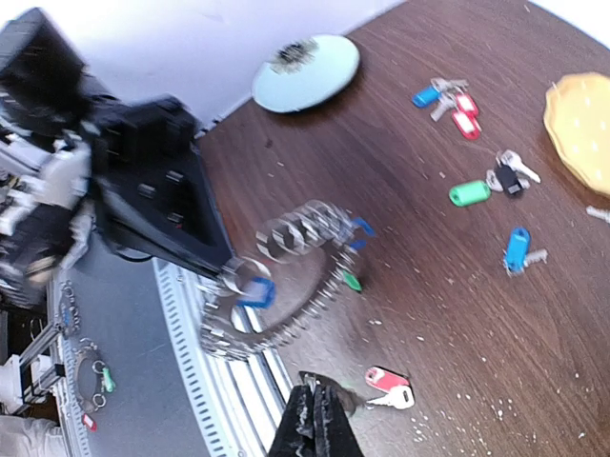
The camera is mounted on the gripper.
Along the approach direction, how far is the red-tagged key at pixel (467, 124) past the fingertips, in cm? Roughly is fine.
34 cm.
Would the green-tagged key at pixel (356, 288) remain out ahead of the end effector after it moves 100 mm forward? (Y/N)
Y.
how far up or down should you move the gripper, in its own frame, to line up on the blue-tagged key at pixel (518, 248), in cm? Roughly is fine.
5 cm down.
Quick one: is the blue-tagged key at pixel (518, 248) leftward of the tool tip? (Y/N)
N.
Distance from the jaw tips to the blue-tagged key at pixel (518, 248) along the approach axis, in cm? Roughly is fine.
20 cm.
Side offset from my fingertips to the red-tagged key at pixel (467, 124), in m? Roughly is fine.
0.21 m right.
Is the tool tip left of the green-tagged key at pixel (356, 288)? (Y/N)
Y.
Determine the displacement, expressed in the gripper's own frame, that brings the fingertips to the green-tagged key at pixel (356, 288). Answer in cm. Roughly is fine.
5 cm right, 12 cm down, 24 cm forward.
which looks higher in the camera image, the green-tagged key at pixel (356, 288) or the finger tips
The green-tagged key at pixel (356, 288).
